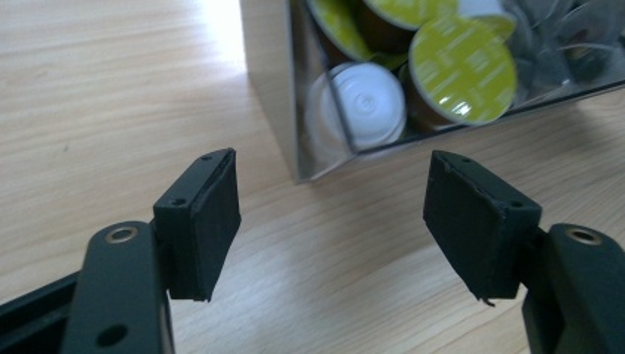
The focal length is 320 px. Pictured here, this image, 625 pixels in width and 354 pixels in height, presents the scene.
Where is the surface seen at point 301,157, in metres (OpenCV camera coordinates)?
(-0.007, -0.013, 0.202)

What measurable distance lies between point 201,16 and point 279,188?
0.217m

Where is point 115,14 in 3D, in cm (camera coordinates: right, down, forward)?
(-19.2, -15.9, 30.9)

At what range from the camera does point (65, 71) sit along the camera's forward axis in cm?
25.7

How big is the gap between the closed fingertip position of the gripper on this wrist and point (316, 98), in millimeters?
58

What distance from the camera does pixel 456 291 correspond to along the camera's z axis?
17.5cm

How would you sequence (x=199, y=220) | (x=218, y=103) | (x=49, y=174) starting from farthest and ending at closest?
(x=218, y=103) → (x=49, y=174) → (x=199, y=220)

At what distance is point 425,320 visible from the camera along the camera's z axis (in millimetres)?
165

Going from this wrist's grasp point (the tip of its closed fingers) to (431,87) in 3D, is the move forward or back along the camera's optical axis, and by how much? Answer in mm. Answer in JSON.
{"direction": "forward", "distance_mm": 27}

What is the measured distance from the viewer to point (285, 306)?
165mm

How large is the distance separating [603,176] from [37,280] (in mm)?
364

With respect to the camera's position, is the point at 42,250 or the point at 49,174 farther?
the point at 49,174

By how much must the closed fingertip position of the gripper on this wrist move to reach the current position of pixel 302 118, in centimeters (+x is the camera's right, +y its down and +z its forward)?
(-1.0, -2.7, 6.8)

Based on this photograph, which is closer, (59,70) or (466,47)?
(466,47)

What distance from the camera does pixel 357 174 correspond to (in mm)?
217

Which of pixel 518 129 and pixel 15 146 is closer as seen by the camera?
pixel 15 146

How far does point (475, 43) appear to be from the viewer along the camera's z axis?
14.5cm

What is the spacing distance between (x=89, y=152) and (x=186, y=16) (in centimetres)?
17.6

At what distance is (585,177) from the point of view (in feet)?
0.752

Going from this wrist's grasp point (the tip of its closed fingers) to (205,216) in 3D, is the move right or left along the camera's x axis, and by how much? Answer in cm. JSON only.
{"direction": "left", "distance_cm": 2.8}

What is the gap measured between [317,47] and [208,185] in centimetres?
8.1

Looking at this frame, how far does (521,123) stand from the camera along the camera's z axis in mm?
257

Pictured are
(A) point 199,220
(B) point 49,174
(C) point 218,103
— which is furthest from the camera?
(C) point 218,103

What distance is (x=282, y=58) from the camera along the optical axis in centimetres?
16.6

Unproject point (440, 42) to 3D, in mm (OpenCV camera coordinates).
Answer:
(56, -60, 141)

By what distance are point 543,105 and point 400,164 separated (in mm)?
91

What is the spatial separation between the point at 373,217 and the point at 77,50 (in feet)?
0.934
